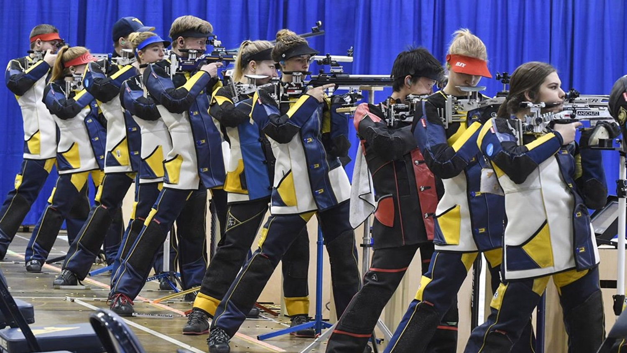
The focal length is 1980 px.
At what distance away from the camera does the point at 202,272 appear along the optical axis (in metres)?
13.2

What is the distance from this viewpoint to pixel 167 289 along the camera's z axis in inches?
574

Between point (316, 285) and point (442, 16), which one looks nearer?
point (316, 285)

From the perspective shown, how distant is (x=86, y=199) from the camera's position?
642 inches

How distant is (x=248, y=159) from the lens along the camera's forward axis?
1116 centimetres

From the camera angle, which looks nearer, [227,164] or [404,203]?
[404,203]

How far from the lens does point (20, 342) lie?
682cm

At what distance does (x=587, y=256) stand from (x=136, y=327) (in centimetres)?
460

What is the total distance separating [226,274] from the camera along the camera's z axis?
11141 millimetres

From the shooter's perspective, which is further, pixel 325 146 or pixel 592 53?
pixel 592 53

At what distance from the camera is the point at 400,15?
21.4 meters

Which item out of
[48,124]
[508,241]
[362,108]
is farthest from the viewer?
[48,124]

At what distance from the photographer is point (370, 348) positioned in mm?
10320

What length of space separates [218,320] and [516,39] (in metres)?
12.0

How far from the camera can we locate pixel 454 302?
29.3ft

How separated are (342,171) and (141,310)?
296cm

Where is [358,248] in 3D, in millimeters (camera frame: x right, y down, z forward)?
(278, 451, 12367)

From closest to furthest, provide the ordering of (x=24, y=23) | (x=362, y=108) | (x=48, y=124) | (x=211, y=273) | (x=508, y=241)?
(x=508, y=241), (x=362, y=108), (x=211, y=273), (x=48, y=124), (x=24, y=23)

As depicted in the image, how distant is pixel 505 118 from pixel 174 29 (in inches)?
183

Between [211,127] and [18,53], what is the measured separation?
31.0 feet

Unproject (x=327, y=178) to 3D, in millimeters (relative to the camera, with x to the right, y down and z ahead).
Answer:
(75, 12, 10219)

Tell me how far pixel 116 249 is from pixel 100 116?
1337mm

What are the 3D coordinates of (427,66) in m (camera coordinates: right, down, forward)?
(0.52, -0.50, 9.06)
